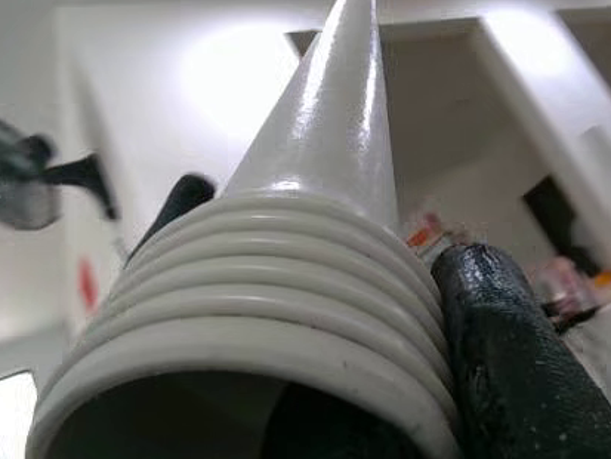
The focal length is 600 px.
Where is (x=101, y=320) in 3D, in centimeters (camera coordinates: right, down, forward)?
(-2.1, 1.0, 6.6)

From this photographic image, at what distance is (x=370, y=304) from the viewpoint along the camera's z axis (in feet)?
0.208

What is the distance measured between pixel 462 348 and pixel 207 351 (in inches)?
1.13

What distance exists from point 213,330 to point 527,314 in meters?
0.036

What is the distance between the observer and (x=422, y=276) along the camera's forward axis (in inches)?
3.00

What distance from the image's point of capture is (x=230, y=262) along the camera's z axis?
65 millimetres

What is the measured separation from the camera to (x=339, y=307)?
0.062m

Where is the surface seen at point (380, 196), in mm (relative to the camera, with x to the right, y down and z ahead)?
(12, -5, 96)

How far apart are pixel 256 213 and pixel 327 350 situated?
0.83 inches

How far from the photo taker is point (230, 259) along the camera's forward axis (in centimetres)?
6.6

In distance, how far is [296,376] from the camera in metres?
0.055

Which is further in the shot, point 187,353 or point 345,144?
point 345,144

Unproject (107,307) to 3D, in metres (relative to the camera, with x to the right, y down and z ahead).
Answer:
(-0.021, 0.008, 0.067)

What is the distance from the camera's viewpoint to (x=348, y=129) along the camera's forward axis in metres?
0.108

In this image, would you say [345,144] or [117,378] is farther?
[345,144]

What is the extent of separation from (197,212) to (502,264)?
4.1cm

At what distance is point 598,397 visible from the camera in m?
0.059

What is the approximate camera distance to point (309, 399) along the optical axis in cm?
6.2

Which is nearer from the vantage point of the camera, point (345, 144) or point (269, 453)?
point (269, 453)
